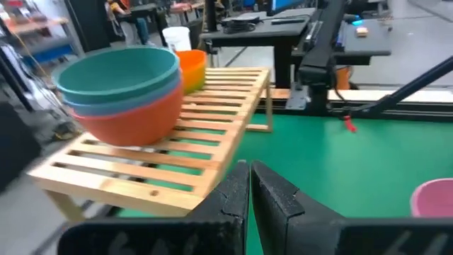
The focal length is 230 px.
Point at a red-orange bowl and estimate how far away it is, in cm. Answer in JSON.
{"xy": [136, 127], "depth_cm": 26.5}
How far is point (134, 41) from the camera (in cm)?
466.8
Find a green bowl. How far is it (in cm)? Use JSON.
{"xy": [114, 75], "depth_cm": 32.6}
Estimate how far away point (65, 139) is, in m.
2.374
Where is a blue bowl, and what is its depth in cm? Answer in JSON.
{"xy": [102, 109], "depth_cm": 24.1}
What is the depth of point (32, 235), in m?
1.437
